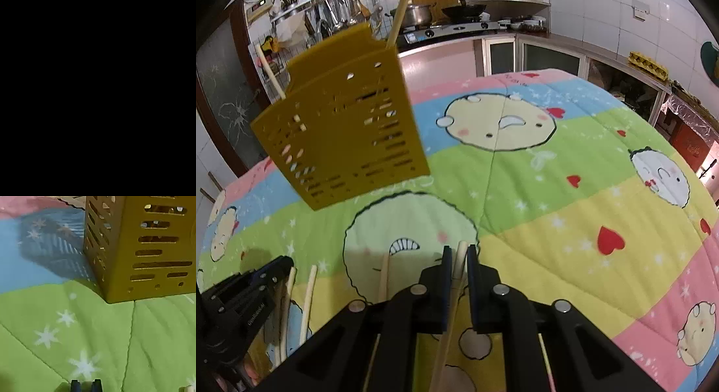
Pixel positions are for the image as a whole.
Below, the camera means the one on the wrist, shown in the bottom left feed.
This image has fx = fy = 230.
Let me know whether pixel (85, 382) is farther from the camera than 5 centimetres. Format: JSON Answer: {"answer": true}
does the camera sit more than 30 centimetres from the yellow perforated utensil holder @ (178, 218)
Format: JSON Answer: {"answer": false}
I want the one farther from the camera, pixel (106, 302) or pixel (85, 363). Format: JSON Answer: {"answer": "pixel (106, 302)"}
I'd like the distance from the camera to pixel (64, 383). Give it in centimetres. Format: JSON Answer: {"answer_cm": 12}
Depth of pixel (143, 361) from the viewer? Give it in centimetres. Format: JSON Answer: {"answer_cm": 13}
